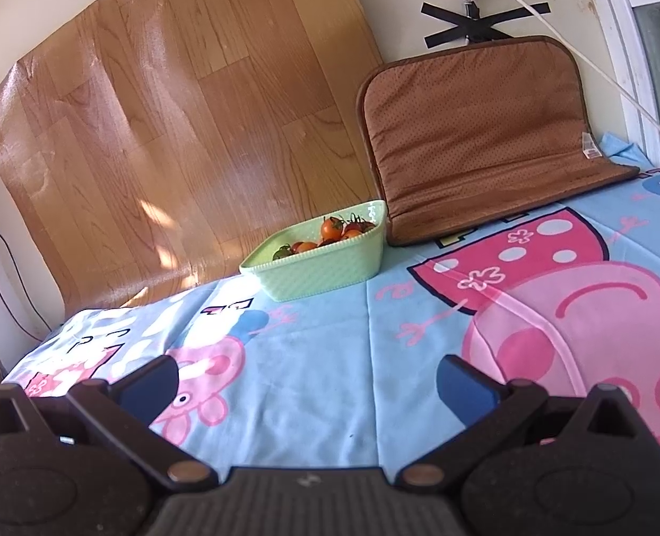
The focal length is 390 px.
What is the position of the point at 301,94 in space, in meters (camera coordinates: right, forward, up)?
(-0.040, 0.539, 0.253)

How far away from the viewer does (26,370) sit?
51.8 cm

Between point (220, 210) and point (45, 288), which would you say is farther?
point (45, 288)

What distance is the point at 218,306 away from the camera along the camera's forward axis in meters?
0.518

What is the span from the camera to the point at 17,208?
0.641 meters

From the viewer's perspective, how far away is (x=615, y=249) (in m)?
0.285

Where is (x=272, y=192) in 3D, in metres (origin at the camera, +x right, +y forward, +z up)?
(-0.091, 0.619, 0.121)

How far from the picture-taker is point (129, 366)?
42.2 centimetres

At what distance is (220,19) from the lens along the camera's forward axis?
49.7 cm

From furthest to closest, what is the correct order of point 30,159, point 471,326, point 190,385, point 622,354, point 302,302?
1. point 30,159
2. point 302,302
3. point 190,385
4. point 471,326
5. point 622,354

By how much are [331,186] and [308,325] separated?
11.76 inches

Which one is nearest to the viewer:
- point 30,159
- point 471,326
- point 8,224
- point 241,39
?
point 471,326

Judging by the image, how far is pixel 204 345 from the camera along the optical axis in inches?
16.29

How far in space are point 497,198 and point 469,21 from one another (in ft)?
0.911

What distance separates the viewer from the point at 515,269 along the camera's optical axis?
0.326 metres

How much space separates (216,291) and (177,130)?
264 millimetres

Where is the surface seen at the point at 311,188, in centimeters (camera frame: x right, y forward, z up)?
(-2.9, 61.7, 12.5)

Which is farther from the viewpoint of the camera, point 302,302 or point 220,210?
point 220,210

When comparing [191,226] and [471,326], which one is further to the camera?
[191,226]

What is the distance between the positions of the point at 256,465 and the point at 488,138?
0.537m

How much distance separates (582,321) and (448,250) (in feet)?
0.672

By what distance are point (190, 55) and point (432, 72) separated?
1.200 ft

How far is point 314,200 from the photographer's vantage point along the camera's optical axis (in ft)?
2.052
